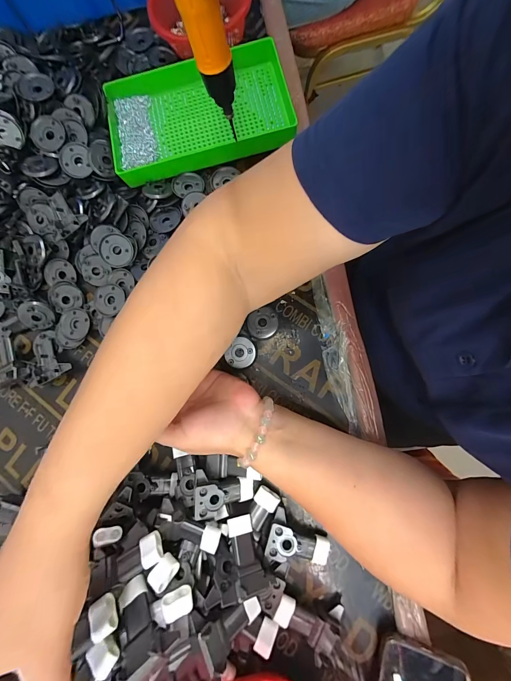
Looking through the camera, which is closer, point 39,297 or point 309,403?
point 309,403

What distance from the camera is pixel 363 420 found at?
1.103ft

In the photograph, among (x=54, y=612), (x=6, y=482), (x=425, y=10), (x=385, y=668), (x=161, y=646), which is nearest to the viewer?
(x=54, y=612)

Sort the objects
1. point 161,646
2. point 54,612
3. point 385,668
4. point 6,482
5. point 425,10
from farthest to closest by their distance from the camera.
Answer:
point 425,10 > point 6,482 > point 385,668 > point 161,646 > point 54,612

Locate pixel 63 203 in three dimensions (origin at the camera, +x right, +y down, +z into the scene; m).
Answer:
(-0.252, -0.181, 0.383)

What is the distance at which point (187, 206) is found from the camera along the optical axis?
15.09 inches

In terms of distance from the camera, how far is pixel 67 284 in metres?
0.394

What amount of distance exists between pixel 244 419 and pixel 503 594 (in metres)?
0.237

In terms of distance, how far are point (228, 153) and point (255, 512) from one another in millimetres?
439

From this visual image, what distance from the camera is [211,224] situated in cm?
22.0

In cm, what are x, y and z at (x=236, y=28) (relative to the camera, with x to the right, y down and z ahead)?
(-2.6, -44.0, 38.6)

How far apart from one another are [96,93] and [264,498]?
55.2cm

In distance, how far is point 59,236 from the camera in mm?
383

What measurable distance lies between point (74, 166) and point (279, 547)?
52.0 centimetres

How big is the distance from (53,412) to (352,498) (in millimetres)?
369

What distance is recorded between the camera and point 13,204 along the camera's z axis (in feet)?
1.294

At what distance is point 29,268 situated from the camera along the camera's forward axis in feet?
1.314

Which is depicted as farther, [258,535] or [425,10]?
[425,10]

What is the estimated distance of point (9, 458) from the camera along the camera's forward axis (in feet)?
1.267

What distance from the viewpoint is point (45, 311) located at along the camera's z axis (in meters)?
0.385

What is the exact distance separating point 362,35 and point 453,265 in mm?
948

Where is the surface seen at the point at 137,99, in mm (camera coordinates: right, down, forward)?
(-169, -350, 409)
